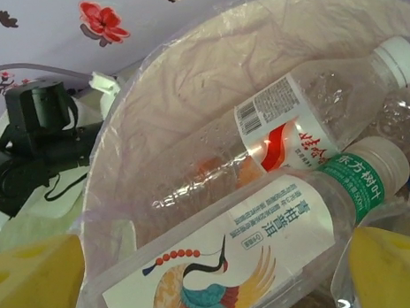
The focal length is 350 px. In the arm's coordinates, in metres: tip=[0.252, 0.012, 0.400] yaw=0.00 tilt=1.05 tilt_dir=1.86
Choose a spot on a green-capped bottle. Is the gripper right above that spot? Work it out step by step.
Green-capped bottle: pixel (277, 227)
Spot straight below the gripper: (306, 278)
Gap right in the image ≈ -0.009 m
Gap up in the image ≈ 0.024 m
Image right, in the arm's axes = (cos(yaw), sin(yaw)) = (cos(0.00), sin(0.00)) = (1.000, 0.000)
Image up, in the arm's axes = (-sin(yaw), cos(yaw)) = (0.000, 1.000)
Move = gap right × image right + gap up × image up = -0.009 × (1.000, 0.000) + 0.024 × (0.000, 1.000) = (-0.009, 0.024) m
New position = tip + move = (0.252, 0.012) + (-0.009, 0.024) = (0.243, 0.036) m
Length of the move = √((-0.009)² + 0.024²) = 0.026 m
Lined up (within 0.02 m)? 0.026 ≥ 0.02, so no
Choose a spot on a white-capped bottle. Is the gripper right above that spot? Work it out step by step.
White-capped bottle: pixel (295, 132)
Spot straight below the gripper: (306, 278)
Gap right in the image ≈ 0.003 m
Gap up in the image ≈ 0.086 m
Image right, in the arm's axes = (cos(yaw), sin(yaw)) = (cos(0.00), sin(0.00)) = (1.000, 0.000)
Image up, in the arm's axes = (-sin(yaw), cos(yaw)) = (0.000, 1.000)
Move = gap right × image right + gap up × image up = 0.003 × (1.000, 0.000) + 0.086 × (0.000, 1.000) = (0.003, 0.086) m
New position = tip + move = (0.252, 0.012) + (0.003, 0.086) = (0.255, 0.098) m
Length of the move = √(0.003² + 0.086²) = 0.086 m
Lined up (within 0.02 m)? 0.086 ≥ 0.02, so no
